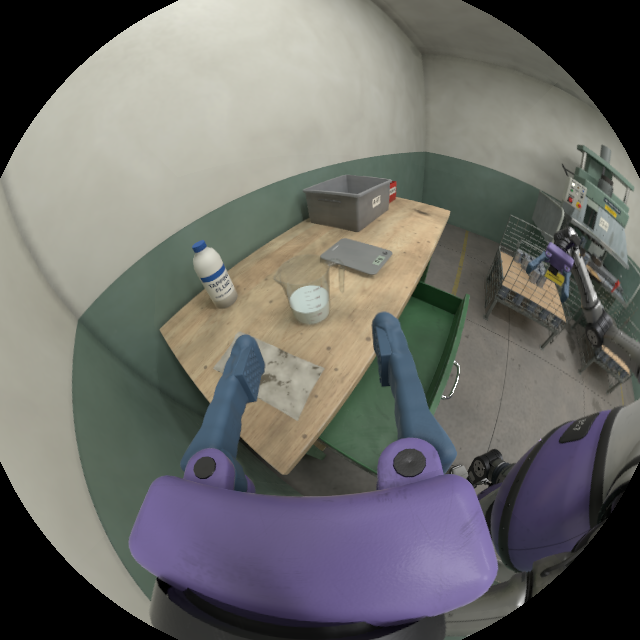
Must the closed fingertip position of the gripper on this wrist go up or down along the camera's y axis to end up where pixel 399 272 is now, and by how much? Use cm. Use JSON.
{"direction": "up", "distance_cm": 17.2}

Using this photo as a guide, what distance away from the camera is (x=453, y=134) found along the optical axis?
172.4 centimetres

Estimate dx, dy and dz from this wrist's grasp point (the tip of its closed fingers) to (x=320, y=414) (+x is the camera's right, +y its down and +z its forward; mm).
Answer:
(4, 173, 256)

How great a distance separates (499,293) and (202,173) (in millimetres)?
2107

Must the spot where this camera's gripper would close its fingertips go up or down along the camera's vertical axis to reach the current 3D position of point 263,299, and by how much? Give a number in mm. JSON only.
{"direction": "up", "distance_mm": 79}

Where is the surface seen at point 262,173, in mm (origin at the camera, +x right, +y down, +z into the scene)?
(-235, -599, 695)

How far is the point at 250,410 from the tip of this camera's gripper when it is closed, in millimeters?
358

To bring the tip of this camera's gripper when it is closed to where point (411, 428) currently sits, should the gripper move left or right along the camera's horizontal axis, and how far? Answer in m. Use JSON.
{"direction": "right", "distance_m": 0.033}

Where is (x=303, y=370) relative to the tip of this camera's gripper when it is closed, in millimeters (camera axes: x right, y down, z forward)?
(-33, 96, 321)

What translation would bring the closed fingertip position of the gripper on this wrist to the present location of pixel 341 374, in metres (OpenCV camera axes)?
(0.050, 0.102, 0.310)

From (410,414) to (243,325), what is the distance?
568mm

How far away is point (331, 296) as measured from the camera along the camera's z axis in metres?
0.608

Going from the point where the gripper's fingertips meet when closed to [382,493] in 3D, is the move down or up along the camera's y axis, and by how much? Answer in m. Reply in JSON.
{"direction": "down", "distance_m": 0.021}

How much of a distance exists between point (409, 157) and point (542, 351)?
2.527 metres

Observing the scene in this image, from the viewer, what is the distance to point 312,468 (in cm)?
101.3

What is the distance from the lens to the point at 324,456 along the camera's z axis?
1018mm

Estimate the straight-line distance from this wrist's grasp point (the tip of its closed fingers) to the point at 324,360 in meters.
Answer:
0.347

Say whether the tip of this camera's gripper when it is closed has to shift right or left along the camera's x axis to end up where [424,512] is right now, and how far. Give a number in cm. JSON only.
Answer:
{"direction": "right", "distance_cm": 2.3}

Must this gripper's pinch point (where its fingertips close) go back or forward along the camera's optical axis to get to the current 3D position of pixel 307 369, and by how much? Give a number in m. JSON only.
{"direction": "forward", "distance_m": 0.319}

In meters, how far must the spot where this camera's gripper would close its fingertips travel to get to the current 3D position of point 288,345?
0.387
